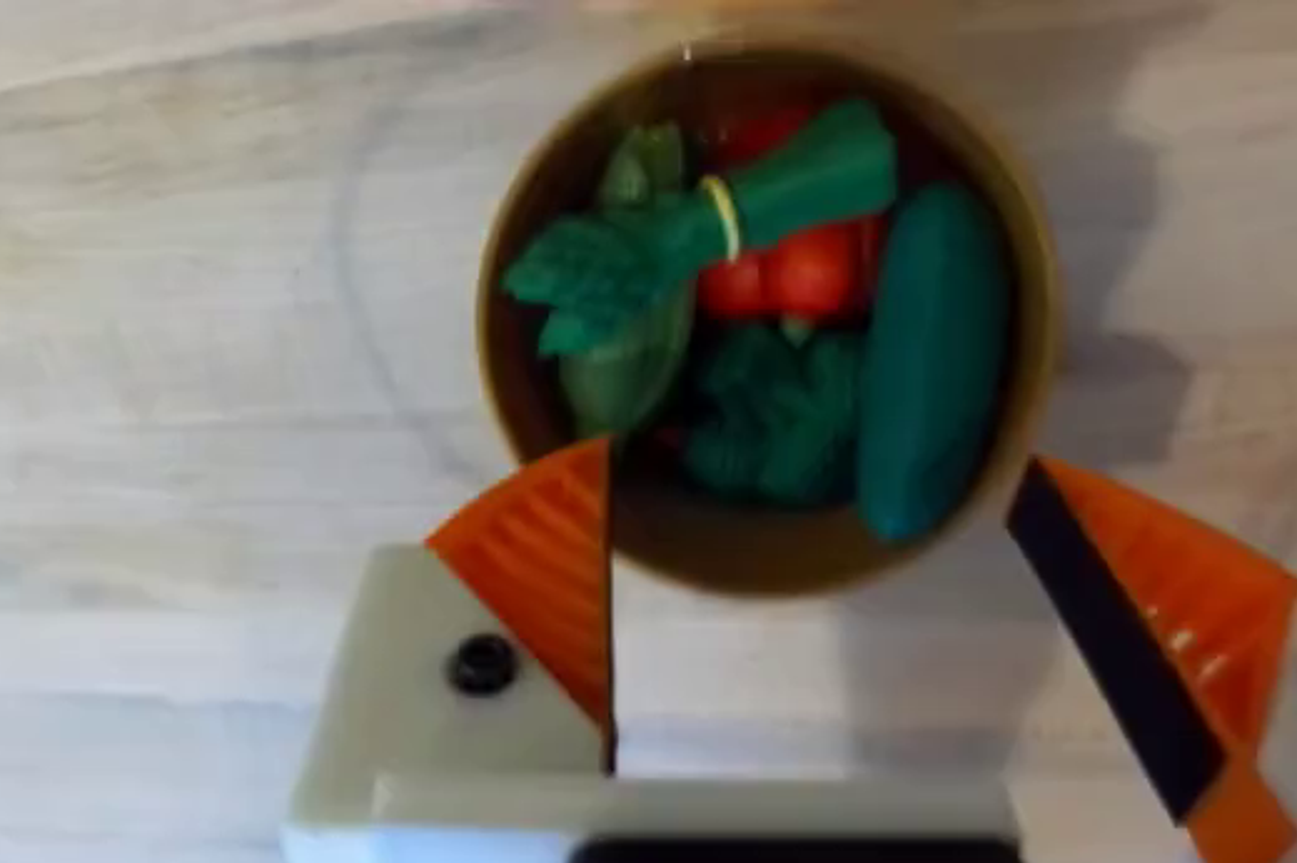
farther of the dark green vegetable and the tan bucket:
The tan bucket
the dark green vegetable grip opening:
3.2 centimeters
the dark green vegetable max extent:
8.5 centimeters
